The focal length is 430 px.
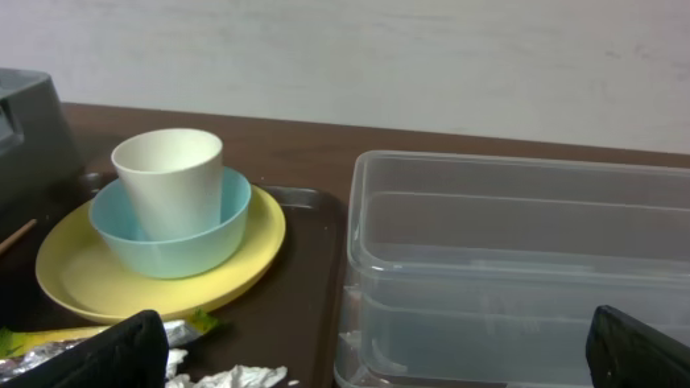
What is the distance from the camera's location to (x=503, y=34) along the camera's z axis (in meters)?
0.513

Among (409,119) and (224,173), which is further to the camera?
(409,119)

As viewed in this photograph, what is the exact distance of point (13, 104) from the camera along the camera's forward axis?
0.398 m

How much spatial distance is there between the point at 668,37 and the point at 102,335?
2.077 ft

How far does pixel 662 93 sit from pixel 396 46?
1.142ft

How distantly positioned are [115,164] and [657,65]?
601mm

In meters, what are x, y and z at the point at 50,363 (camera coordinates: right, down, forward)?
(-0.048, 0.028, 0.072)

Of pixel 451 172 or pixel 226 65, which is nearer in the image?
pixel 451 172

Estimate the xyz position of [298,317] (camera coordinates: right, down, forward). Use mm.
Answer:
(-32, 87, 306)

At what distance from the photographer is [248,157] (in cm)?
51.5

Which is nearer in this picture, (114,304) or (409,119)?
(114,304)

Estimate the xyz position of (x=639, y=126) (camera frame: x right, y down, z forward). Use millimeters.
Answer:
(396, -91, 549)

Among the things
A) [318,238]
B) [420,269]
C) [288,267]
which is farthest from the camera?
[318,238]

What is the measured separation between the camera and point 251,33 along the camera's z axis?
555 mm

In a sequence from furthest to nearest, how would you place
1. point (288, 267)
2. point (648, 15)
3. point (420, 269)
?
point (648, 15)
point (288, 267)
point (420, 269)

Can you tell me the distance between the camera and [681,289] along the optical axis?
0.207 metres

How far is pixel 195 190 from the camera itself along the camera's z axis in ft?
1.036

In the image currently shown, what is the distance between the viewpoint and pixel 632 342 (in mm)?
79

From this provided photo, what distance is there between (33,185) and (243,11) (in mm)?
304

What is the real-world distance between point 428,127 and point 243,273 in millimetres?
357

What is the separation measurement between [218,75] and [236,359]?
16.75 inches

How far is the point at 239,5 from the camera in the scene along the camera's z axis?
0.539m

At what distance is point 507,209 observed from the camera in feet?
1.105
